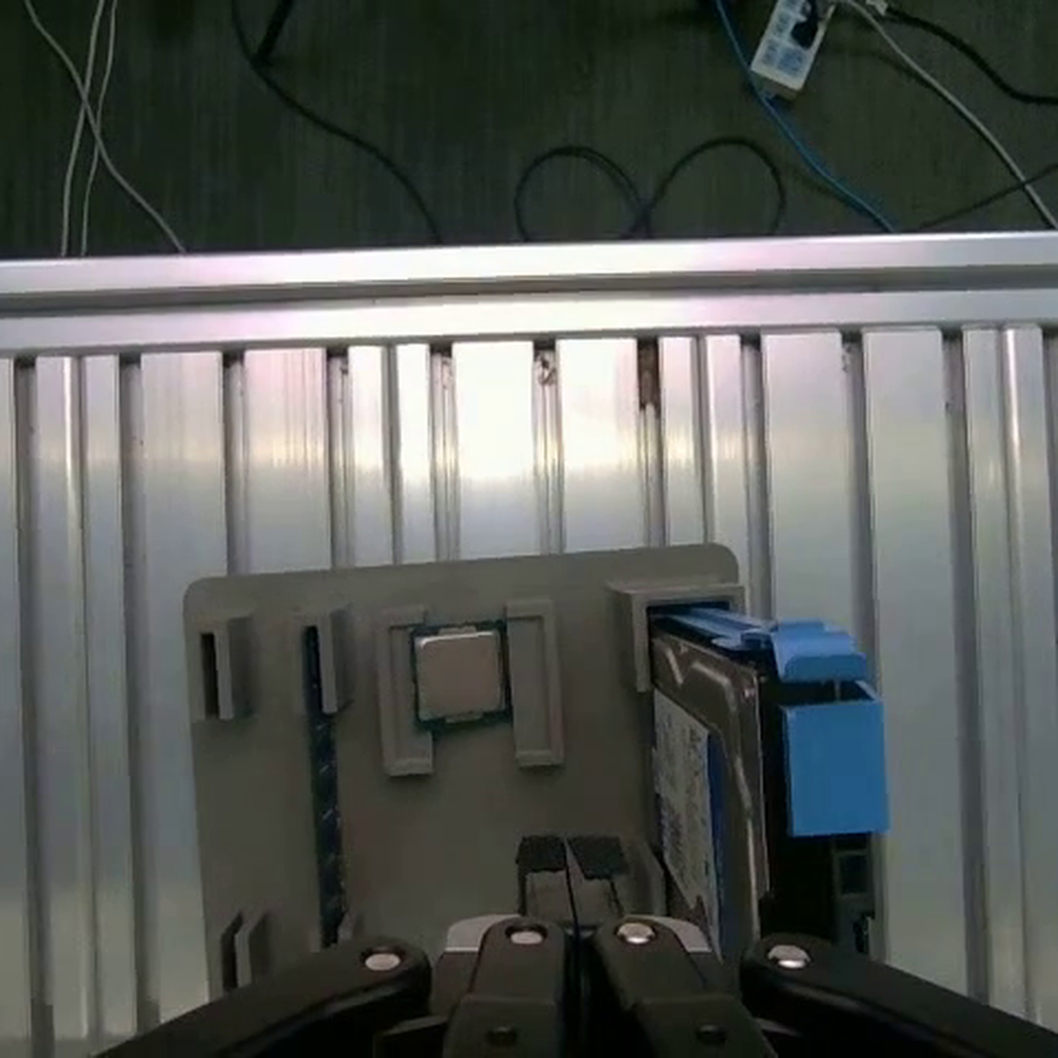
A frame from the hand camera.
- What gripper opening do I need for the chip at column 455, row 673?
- 3.2 centimetres
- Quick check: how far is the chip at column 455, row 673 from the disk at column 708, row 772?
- 11.9 centimetres
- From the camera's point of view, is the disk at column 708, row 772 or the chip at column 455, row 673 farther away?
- the chip
